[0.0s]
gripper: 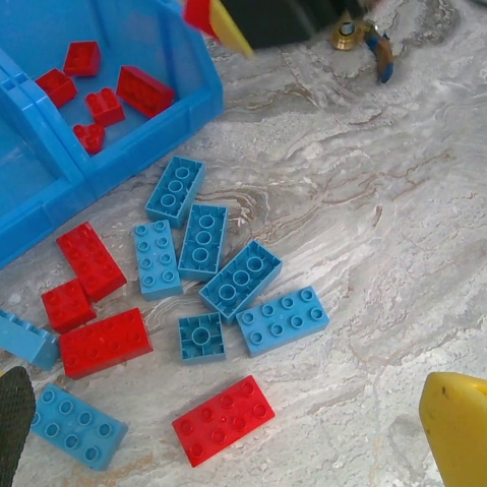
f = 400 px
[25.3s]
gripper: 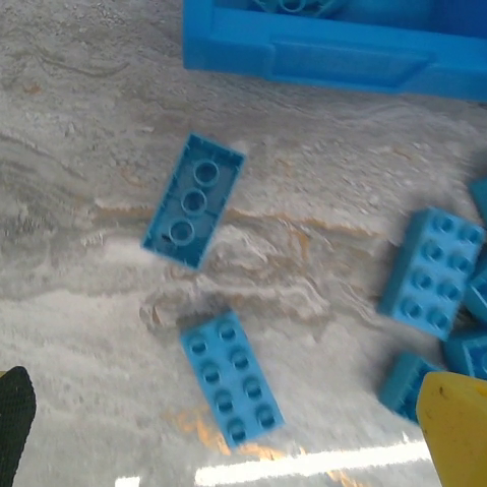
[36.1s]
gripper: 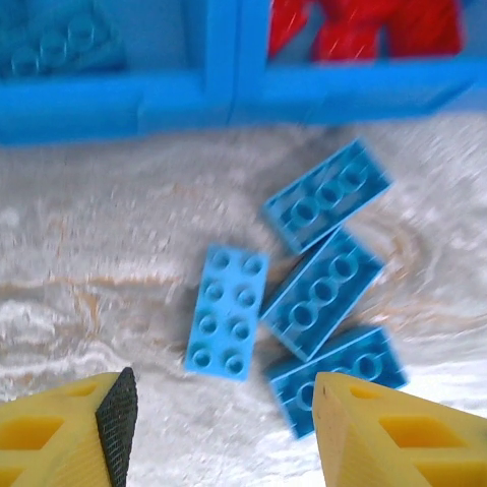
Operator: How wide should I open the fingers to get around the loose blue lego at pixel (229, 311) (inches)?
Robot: 1.2
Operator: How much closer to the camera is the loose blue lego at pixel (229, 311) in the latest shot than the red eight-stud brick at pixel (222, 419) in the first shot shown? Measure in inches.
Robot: 2.8
